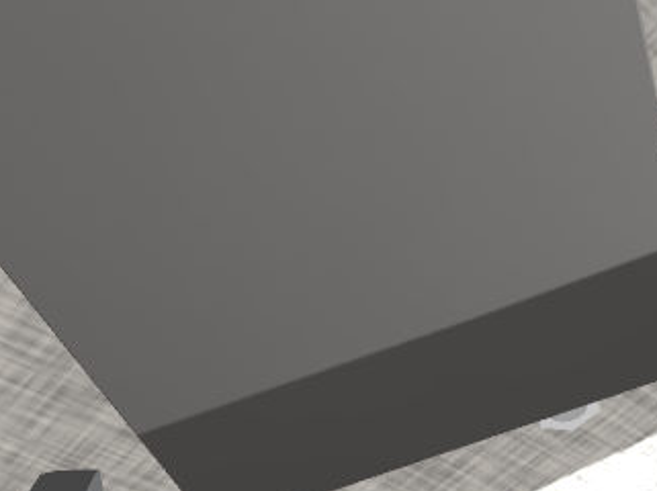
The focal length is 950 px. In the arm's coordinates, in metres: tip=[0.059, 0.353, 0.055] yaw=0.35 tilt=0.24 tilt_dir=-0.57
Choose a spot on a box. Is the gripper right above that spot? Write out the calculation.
Box: pixel (297, 99)
Going straight down, the gripper lands at: (369, 113)
Error right in the image ≈ -0.014 m
Error up in the image ≈ 0.005 m
Image right, in the arm's axes = (cos(yaw), sin(yaw)) = (cos(0.35), sin(0.35)) = (0.939, 0.343)
Image up, in the arm's axes = (-sin(yaw), cos(yaw)) = (-0.343, 0.939)
Move = error right × image right + error up × image up = -0.014 × (0.939, 0.343) + 0.005 × (-0.343, 0.939) = (-0.015, 0.000) m
Target = tip + move = (0.059, 0.353) + (-0.015, 0.000) = (0.044, 0.353) m
Distance to move = √((-0.015)² + 0.000²) = 0.015 m
Lined up (within 0.02 m)? 0.015 < 0.02, so yes
